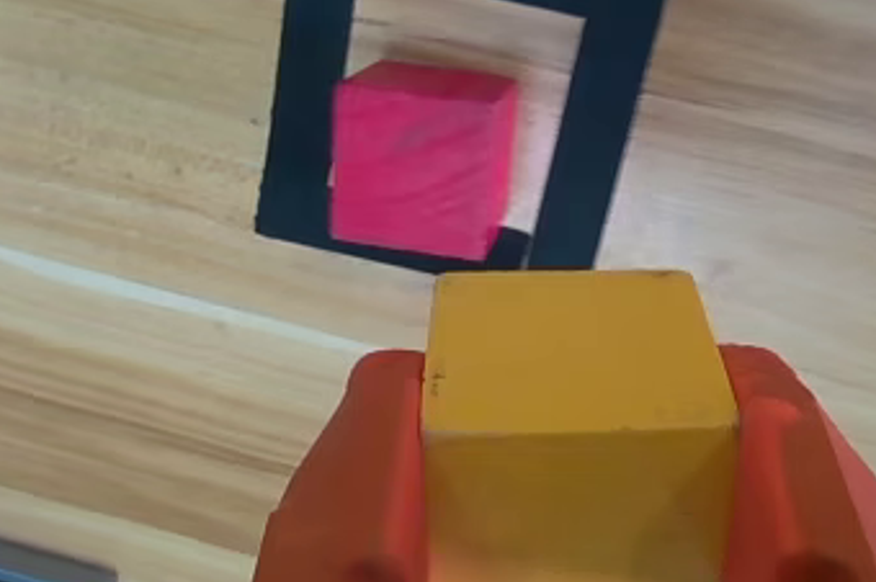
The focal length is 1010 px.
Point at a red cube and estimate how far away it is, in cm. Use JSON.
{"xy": [421, 132], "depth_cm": 24.1}
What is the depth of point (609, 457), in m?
0.127
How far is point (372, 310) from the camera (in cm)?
31.1
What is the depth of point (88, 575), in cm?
36.0
